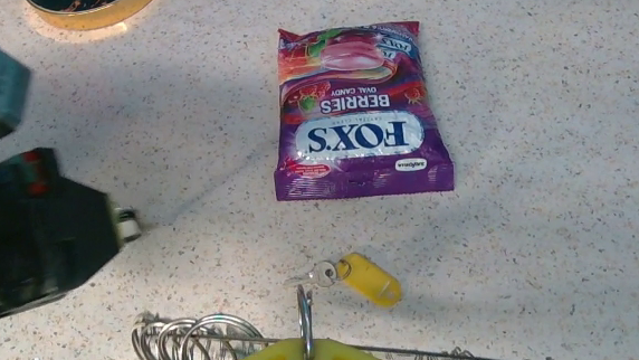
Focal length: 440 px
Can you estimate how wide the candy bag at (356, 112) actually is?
Approx. 11.9 centimetres
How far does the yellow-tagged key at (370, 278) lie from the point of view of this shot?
Approx. 31.2 centimetres
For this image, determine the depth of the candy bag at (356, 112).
Approx. 33.6 centimetres
